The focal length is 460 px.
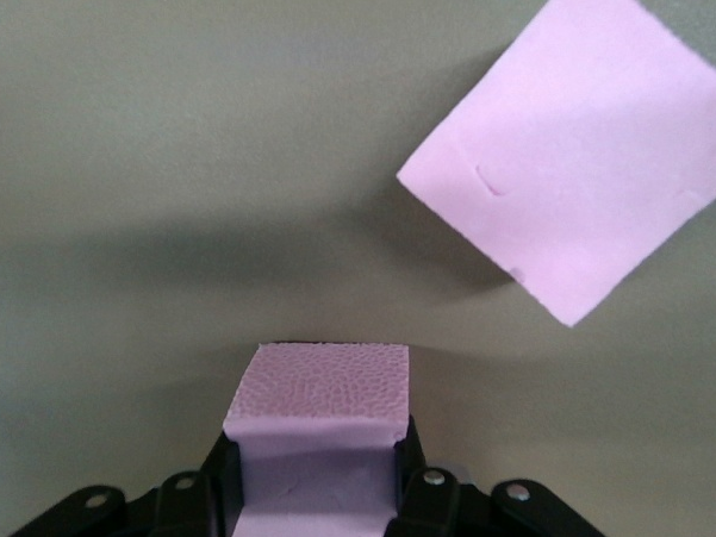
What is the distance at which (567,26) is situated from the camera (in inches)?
3.94

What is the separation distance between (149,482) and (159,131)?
0.165 m

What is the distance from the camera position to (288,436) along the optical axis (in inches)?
5.26

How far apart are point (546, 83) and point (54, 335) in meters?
0.224

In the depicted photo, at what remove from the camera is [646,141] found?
0.103m

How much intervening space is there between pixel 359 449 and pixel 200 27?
15.9 centimetres

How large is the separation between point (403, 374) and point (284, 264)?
64 mm

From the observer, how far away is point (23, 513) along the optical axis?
0.237m

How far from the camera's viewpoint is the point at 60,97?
0.605 feet

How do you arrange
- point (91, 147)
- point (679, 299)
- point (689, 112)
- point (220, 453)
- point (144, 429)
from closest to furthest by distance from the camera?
point (689, 112) < point (220, 453) < point (679, 299) < point (91, 147) < point (144, 429)

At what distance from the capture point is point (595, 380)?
176 mm

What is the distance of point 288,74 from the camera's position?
0.169 metres

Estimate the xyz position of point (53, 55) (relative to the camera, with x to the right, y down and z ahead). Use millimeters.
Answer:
(-122, -86, 181)

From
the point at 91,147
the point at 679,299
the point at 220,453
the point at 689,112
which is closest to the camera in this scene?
the point at 689,112

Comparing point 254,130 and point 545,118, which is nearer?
point 545,118

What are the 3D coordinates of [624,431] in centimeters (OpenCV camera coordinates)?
(10.3, 6.3, 17.9)

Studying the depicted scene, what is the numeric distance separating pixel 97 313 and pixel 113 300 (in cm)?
1.1

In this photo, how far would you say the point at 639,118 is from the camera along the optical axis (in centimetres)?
10.2

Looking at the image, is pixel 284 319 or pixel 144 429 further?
pixel 144 429

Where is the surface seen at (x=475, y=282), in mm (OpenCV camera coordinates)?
(45, 5, 175)

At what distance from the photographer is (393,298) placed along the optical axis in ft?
0.595

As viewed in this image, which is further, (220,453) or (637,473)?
(637,473)

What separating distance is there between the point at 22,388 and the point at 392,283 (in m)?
0.188
